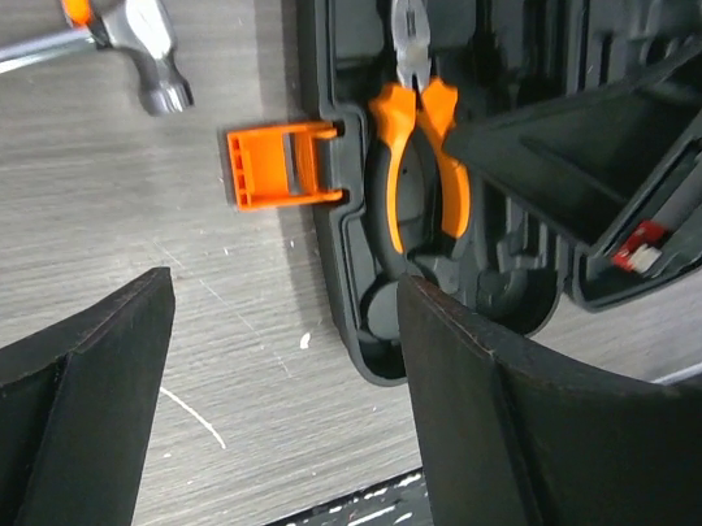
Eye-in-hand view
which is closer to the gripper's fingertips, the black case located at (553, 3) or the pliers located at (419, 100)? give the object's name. pliers
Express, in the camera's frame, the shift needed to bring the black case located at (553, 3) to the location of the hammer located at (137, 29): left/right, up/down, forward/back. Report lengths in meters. 0.191 left / 0.037 down / 0.061 back
